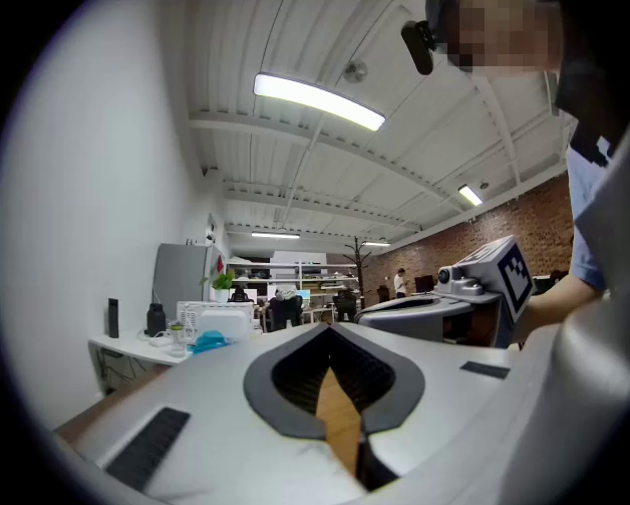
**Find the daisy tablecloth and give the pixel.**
Not in frame

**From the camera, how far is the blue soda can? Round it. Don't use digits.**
No blue soda can in view

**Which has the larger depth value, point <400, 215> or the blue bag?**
Point <400, 215>

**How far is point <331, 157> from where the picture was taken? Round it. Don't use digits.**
Six feet

